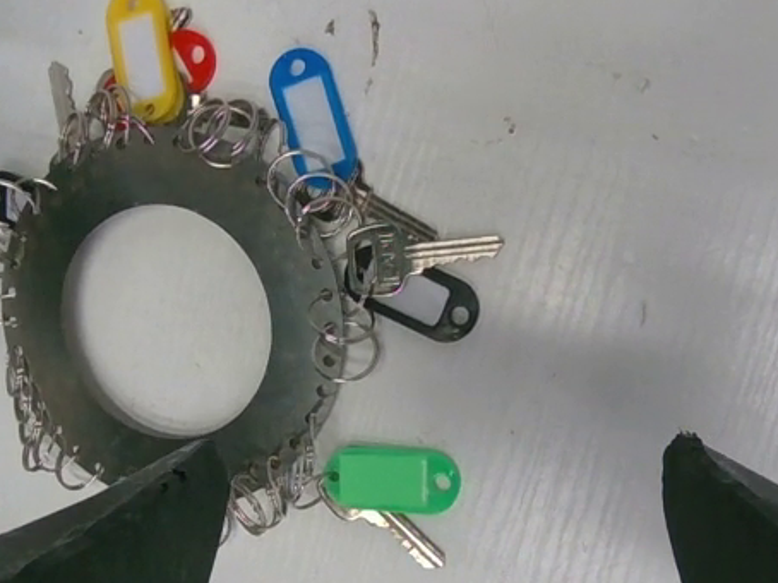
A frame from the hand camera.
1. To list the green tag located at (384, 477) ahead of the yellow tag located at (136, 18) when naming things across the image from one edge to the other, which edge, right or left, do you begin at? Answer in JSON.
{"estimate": "right"}
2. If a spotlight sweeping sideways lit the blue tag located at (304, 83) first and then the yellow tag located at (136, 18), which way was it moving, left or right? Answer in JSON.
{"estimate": "left"}
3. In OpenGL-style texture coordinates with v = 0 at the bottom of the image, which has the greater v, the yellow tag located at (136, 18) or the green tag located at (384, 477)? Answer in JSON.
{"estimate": "the yellow tag"}
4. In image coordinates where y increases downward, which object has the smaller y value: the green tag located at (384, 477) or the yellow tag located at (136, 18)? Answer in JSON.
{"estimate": "the yellow tag"}
